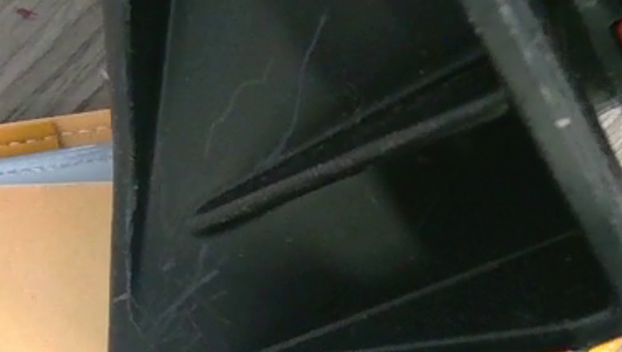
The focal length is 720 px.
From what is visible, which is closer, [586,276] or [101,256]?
[586,276]

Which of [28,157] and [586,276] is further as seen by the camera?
[28,157]

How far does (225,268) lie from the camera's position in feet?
0.297

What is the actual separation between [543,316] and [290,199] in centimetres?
3.2

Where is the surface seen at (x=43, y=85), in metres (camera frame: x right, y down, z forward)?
(-0.047, -0.016, 0.134)

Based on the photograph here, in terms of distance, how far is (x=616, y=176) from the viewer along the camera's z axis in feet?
0.202

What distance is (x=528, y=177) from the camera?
73mm

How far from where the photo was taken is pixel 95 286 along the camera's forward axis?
133 millimetres

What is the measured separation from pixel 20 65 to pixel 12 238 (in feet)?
0.100

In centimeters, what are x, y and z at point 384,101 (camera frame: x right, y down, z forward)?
(0.8, -0.8, 7.5)

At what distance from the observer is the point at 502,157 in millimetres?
73

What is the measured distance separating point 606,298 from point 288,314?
0.134 feet

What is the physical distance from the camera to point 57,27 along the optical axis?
0.133 metres

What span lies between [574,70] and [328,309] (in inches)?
1.58

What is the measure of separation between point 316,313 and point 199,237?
17 millimetres

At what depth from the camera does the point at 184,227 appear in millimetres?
90

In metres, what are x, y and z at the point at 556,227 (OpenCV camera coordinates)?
(0.026, 0.005, 0.073)

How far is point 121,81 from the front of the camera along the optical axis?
8.0 cm

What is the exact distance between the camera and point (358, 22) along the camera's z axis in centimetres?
7.3
